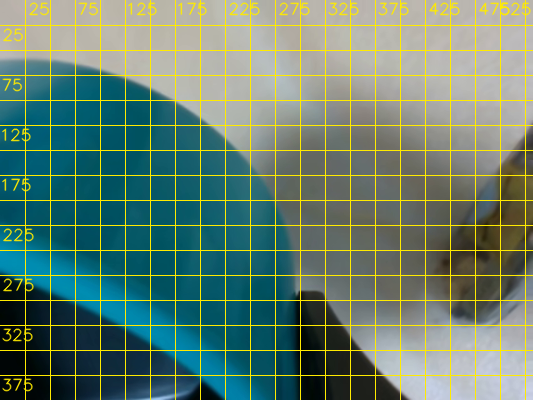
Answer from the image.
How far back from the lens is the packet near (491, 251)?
24.0 cm
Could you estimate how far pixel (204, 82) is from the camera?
23.6 cm
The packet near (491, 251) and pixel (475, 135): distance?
5.5 cm
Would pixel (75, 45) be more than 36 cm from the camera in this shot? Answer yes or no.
No
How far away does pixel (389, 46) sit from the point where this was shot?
22.9 cm
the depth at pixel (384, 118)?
24.0 cm
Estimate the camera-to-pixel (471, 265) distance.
24.8 cm
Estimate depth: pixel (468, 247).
25.2 cm
